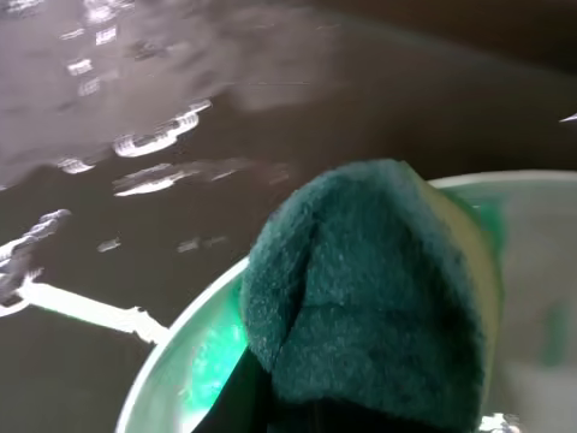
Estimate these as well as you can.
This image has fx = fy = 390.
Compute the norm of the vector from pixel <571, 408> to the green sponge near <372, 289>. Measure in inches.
Close to 3.2 in.
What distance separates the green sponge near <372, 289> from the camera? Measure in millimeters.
I'd estimate 69 mm.
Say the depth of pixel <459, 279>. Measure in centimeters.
I'd estimate 6.8 cm.
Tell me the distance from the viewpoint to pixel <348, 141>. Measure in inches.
Estimated at 3.7 in.
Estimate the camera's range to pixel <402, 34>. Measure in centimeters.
Roughly 8.6 cm from the viewpoint.
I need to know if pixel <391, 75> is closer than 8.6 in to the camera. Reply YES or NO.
YES
